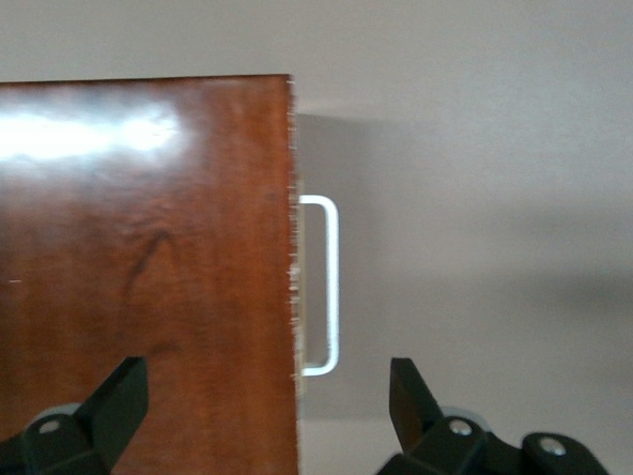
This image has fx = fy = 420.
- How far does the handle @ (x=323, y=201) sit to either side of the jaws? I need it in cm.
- Right 3.6 centimeters
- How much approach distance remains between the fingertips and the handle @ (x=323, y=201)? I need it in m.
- About 0.210 meters
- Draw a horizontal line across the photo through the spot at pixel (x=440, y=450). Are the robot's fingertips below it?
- No
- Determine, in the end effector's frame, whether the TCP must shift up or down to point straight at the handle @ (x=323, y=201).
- Up
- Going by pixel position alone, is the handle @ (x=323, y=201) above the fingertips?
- Yes
